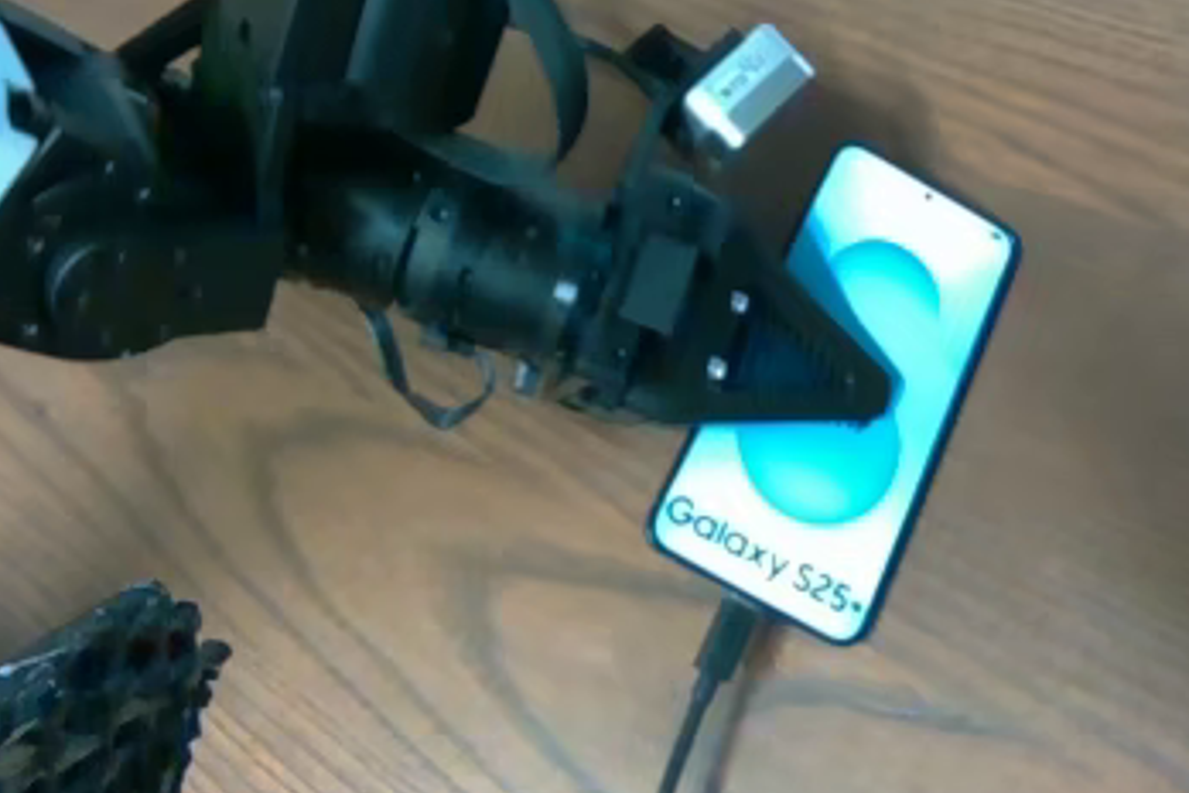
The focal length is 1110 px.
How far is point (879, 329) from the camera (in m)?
0.358
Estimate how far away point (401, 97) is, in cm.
29.2
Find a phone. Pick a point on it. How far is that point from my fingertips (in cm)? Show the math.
Where the fingertips would meet: pixel (707, 658), depth ~ 9.5 cm
Phone: pixel (794, 497), depth ~ 34.1 cm
Ahead = object depth - fingertip depth = 34.1 - 9.5 = 24.6 cm
Right of the fingertips ~ 2.6 cm
Down from the fingertips ~ 4.1 cm
Distance = sqrt(ahead**2 + right**2 + down**2) = sqrt(24.6**2 + 2.6**2 + 4.1**2) = 25.1 cm
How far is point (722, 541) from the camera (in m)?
0.338
